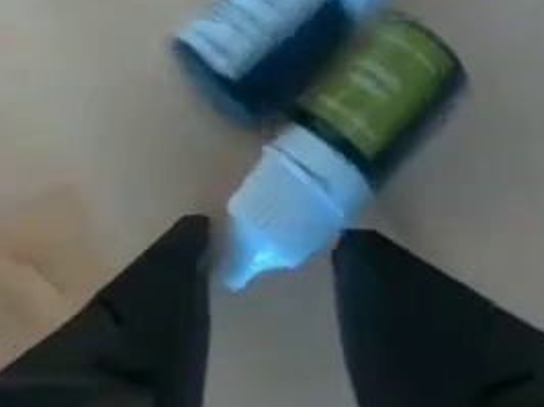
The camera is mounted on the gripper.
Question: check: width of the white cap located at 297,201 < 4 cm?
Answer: yes

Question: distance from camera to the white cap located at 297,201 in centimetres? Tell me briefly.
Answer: About 9.3 cm from the camera.

